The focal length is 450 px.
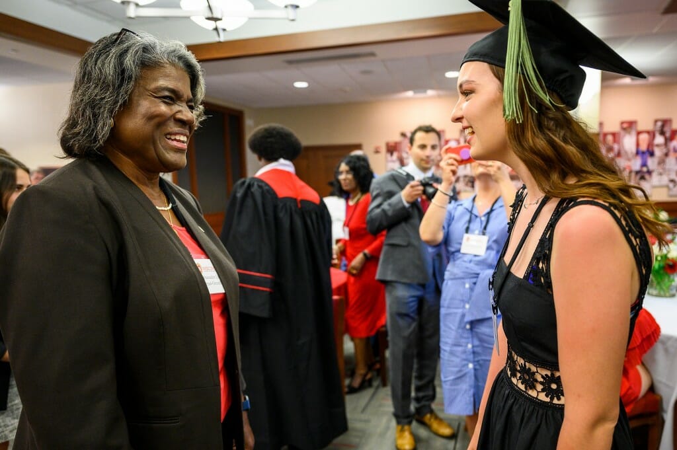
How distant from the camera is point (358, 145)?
348 inches

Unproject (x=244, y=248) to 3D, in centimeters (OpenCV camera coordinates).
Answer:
(-45, 11, 214)

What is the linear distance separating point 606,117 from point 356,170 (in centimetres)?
606

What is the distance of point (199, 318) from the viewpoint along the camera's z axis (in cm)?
97

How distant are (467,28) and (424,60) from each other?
191 centimetres

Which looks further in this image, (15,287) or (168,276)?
(168,276)

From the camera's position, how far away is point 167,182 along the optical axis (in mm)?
1258

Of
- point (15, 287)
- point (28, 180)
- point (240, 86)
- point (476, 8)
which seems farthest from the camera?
point (240, 86)

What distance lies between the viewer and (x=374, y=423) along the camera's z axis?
2.73 meters

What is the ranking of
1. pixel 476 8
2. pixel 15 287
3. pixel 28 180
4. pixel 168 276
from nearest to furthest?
pixel 15 287, pixel 168 276, pixel 28 180, pixel 476 8

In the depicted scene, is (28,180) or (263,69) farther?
(263,69)

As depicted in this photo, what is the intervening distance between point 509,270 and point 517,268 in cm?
3

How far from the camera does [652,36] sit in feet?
15.3

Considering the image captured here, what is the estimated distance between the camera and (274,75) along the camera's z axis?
6121mm

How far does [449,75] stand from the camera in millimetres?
6504

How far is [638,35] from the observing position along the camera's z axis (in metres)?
4.59

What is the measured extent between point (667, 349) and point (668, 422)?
287mm

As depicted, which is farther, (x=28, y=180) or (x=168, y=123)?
(x=28, y=180)

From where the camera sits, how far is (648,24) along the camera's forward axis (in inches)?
144

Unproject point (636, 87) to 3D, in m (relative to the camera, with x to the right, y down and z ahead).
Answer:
(4.89, -2.26, 7.40)

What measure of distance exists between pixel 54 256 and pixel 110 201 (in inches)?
5.8

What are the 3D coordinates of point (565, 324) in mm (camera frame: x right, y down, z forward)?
(378, 165, 751)

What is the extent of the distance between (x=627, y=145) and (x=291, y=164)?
7.28 m
